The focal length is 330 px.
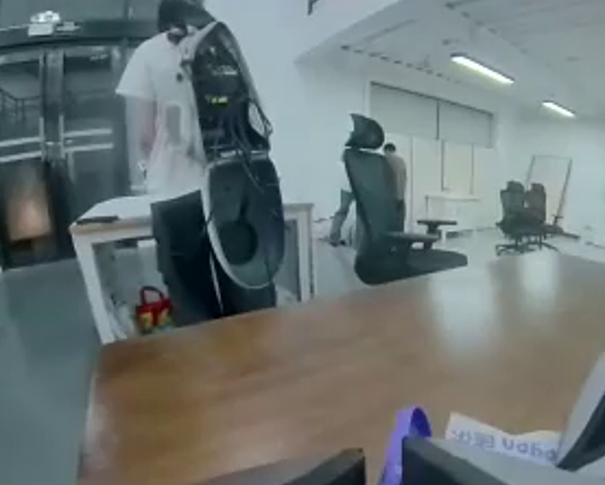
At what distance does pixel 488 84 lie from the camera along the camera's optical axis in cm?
504.4

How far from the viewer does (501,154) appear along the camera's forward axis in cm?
600.5

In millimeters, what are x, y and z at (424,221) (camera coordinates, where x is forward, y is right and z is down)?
(1828, 701, -133)

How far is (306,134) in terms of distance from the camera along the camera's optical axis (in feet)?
14.835

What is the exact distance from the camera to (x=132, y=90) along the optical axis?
3.325ft

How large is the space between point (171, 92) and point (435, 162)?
5581 millimetres

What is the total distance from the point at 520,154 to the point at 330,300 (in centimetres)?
720.8

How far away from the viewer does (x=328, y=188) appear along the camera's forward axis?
189.01 inches

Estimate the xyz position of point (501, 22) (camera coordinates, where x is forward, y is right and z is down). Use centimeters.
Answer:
(280.9, 194.7, -243.6)

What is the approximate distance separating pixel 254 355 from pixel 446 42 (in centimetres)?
459.0

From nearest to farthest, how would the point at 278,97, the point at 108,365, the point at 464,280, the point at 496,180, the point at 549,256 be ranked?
1. the point at 108,365
2. the point at 464,280
3. the point at 549,256
4. the point at 278,97
5. the point at 496,180

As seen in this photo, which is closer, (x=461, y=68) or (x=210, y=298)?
(x=210, y=298)

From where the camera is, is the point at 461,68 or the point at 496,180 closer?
the point at 461,68

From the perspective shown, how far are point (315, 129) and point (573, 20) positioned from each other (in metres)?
3.355

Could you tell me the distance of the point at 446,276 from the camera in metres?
0.556

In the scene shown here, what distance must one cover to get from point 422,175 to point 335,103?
2.097 metres

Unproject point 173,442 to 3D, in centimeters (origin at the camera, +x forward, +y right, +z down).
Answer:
(21.9, -10.2, 14.3)

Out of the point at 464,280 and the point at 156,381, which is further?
the point at 464,280

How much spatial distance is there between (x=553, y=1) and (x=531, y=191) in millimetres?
3263

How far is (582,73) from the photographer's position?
338.0 cm

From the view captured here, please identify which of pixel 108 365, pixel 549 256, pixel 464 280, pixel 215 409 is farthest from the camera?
pixel 549 256

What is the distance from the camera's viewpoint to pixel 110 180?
12.668ft

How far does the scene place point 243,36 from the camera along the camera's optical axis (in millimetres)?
3916
